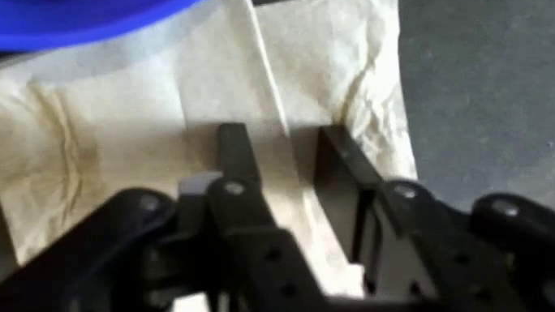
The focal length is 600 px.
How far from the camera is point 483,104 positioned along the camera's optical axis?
6.87 inches

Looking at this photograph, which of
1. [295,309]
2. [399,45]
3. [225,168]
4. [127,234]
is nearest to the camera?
[295,309]

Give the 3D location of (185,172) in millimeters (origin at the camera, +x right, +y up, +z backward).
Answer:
(-27, -5, -173)

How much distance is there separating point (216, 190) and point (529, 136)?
0.099 metres

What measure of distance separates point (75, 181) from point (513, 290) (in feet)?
0.396

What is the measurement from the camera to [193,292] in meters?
0.126

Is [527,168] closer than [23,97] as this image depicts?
No

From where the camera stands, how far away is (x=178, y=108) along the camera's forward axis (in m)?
0.165

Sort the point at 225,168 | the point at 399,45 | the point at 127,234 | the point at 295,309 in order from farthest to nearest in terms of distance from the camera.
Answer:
1. the point at 399,45
2. the point at 225,168
3. the point at 127,234
4. the point at 295,309

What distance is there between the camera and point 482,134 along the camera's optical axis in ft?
0.586

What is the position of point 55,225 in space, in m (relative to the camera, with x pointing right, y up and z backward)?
(-0.068, -0.022, -0.177)

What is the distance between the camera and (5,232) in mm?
182

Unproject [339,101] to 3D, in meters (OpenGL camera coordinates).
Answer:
(0.017, 0.015, -0.167)

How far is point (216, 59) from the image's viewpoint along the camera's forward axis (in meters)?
0.160

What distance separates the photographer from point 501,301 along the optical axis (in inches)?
3.76

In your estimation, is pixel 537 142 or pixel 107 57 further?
pixel 537 142

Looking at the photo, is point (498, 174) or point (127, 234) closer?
point (127, 234)

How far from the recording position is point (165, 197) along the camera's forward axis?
121mm

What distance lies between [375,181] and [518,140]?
60 millimetres

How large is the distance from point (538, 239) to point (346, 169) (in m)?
0.045

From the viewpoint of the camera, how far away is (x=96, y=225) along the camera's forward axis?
109 millimetres

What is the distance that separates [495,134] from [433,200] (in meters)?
0.055

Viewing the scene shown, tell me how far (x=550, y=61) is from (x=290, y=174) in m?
0.075
